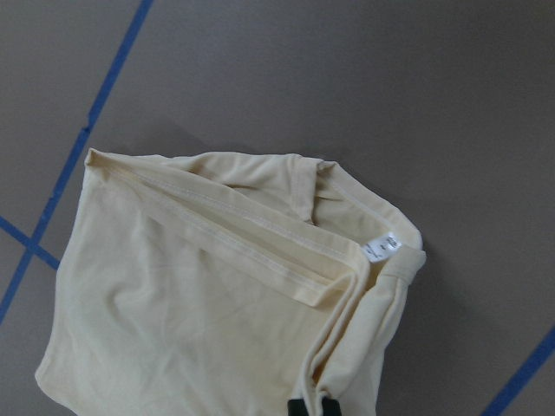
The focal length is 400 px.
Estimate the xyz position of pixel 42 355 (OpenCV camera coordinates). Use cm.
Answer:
(-23.0, 14.5, 39.0)

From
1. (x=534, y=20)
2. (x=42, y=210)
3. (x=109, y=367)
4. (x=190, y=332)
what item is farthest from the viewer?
(x=42, y=210)

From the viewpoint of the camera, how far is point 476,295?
0.946 feet

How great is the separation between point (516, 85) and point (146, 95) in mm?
284

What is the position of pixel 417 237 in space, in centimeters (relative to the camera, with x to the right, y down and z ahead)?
(9.6, 2.2, 27.7)

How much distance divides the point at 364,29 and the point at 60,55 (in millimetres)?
268

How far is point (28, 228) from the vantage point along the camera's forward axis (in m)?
0.383

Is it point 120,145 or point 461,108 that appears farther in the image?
point 120,145

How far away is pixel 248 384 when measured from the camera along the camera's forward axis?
31.2cm

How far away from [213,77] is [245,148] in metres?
0.064

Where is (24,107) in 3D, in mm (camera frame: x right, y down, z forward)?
(-237, -92, 373)

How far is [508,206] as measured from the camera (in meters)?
0.280

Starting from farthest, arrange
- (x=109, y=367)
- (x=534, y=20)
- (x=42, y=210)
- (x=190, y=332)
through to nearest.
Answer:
1. (x=42, y=210)
2. (x=109, y=367)
3. (x=190, y=332)
4. (x=534, y=20)

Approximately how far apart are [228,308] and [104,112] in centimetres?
20.3

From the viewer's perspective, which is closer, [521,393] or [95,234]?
[521,393]

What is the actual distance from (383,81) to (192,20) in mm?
162

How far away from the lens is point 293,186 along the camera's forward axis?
301mm

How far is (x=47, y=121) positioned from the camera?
0.368 metres

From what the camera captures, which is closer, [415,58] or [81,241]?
[415,58]

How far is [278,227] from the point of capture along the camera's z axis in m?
0.301

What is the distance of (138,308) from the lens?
1.093ft

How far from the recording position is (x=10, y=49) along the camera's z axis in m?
0.373

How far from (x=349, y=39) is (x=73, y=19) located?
0.805 ft
